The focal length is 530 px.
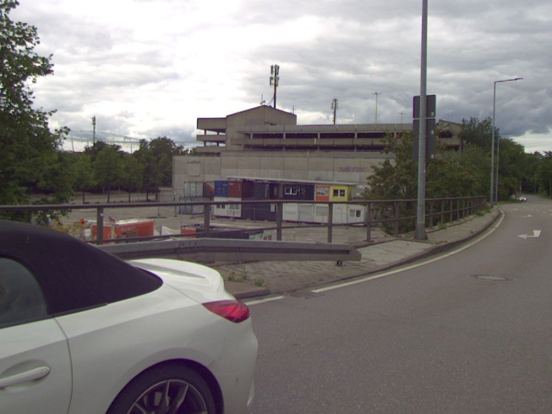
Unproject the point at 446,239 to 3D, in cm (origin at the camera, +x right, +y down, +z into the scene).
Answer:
(458, 82, 1533)

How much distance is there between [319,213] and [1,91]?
2560 inches

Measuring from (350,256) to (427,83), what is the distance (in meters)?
6.71

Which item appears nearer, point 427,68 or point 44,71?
point 427,68

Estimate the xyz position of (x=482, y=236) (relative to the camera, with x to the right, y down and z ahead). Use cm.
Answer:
(673, 91, 1869)

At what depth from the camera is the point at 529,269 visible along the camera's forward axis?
431 inches

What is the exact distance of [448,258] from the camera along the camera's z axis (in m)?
12.4

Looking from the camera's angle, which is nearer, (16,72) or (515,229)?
(16,72)

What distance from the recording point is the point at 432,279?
9.42m

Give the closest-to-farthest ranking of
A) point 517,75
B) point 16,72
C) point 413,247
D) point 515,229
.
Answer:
point 413,247 → point 16,72 → point 515,229 → point 517,75

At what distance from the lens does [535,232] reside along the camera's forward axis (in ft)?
69.4

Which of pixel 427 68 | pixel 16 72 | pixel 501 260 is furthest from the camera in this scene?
pixel 16 72

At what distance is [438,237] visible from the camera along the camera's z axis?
15955 mm

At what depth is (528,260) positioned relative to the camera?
41.2ft

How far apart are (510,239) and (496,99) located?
35.9m

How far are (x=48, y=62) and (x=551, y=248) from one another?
52.9ft

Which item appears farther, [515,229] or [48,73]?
[515,229]

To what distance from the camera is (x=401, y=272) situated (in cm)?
1004

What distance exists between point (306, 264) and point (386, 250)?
11.2 ft

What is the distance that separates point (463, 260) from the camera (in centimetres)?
1218

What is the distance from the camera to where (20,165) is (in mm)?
15812

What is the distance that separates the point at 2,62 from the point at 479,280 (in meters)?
16.4

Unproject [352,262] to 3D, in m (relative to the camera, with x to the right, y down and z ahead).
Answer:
(1.44, 1.02, 10.63)
